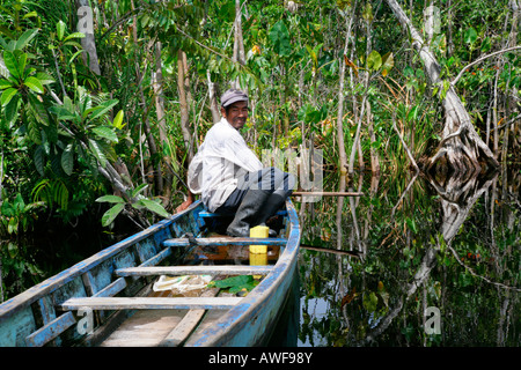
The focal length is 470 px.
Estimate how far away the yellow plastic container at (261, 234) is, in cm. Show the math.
Opposite edges: (259, 225), (258, 254)
True size ≈ 22.1 cm
Size in the image = sqrt((259 - 258)^2 + (254 - 225)^2) = 29 px
Depth = focal length * true size / size in the image = 470 * 22.1 / 29 = 358.2 cm
